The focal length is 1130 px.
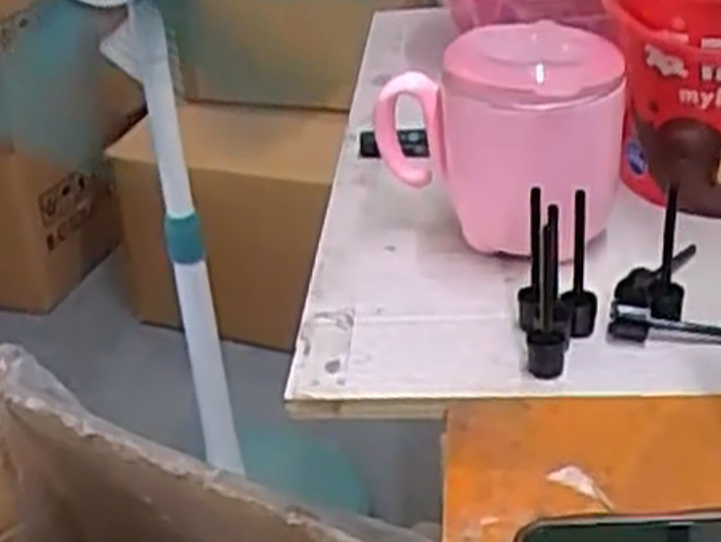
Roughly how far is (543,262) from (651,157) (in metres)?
0.131

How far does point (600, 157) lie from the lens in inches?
20.46

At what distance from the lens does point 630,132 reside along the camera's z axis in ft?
1.778

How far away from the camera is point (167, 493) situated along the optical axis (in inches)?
34.38

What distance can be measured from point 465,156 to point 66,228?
59.01 inches

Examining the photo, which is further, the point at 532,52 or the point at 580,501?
the point at 532,52

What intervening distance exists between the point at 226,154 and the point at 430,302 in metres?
1.228

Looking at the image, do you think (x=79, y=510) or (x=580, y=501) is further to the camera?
(x=79, y=510)

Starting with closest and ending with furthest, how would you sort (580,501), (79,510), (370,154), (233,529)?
(580,501)
(370,154)
(233,529)
(79,510)

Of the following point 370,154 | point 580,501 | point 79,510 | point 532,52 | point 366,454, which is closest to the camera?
point 580,501

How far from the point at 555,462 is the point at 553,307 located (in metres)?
0.079

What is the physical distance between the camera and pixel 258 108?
171.6 centimetres

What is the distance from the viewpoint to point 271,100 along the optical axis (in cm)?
170.9

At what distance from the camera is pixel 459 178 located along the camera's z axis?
55.2 centimetres

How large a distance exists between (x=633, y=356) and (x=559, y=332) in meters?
0.037

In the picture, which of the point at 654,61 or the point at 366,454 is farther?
the point at 366,454

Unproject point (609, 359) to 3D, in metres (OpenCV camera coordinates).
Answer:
(0.100, 0.036, 0.456)

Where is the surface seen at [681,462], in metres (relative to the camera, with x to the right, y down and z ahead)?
(0.111, 0.066, 0.391)

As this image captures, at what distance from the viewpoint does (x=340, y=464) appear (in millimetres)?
1552

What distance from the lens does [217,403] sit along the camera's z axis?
130.1 cm

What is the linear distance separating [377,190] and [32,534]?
61.0 centimetres

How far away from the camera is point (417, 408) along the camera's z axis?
17.46 inches

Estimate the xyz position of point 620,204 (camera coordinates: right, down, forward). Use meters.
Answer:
(0.129, -0.033, 0.557)
